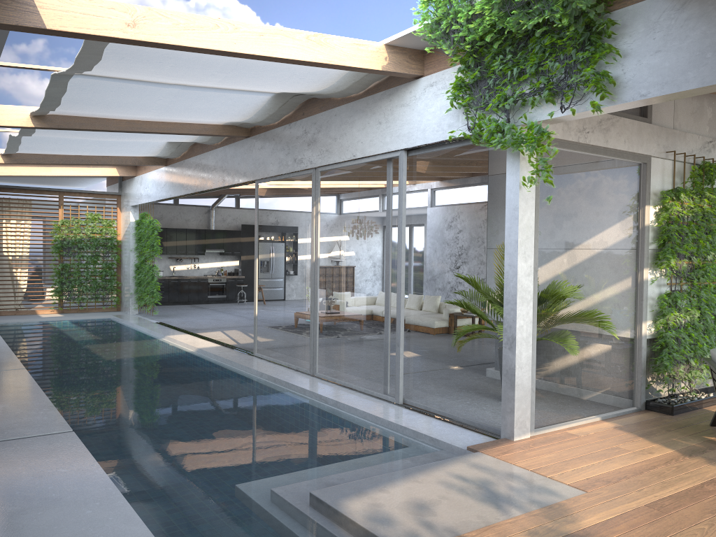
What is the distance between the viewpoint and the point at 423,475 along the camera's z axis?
4486 mm

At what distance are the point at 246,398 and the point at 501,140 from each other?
13.4 ft

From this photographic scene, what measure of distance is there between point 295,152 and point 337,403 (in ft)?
11.8

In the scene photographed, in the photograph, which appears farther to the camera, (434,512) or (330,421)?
(330,421)

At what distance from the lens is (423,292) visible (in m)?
6.47

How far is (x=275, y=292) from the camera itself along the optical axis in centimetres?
906

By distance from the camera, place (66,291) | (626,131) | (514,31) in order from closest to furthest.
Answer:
(514,31) → (626,131) → (66,291)

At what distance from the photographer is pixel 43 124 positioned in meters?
8.15

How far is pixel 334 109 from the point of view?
7702 mm

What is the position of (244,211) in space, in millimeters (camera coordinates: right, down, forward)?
(-3705, -1858, 20221)

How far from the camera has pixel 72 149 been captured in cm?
1127

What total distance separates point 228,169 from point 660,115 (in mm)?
6638

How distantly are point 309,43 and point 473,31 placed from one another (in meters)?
1.46

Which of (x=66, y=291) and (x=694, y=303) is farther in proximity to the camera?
(x=66, y=291)

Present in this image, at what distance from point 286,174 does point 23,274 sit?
10.3m

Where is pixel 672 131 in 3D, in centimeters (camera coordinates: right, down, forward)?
(337, -146, 663)

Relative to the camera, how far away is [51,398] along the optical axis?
7.00 m

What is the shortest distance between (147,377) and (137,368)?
2.52 feet

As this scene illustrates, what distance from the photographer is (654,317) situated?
6582mm

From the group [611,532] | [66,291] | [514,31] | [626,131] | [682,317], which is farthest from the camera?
[66,291]

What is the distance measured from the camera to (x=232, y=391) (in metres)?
7.49

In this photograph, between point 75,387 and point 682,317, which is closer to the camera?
point 682,317

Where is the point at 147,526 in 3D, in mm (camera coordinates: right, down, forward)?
(-1288, 1575, 3789)
